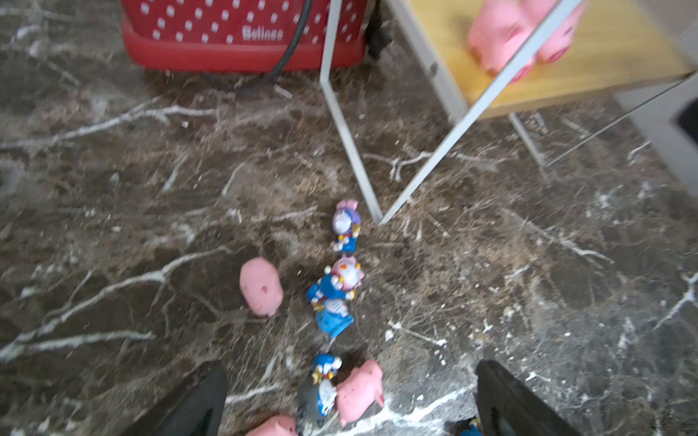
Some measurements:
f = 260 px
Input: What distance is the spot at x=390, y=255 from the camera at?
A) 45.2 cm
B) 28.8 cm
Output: B
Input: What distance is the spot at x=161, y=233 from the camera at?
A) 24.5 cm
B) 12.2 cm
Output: A
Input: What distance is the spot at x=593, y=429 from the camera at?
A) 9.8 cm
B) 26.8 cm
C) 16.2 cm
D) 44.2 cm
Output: B
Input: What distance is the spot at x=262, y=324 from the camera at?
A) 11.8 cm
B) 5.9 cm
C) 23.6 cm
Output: C
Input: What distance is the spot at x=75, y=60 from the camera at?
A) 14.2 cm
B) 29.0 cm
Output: B
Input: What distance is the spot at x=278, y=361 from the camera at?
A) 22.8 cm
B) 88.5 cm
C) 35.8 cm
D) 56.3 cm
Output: A
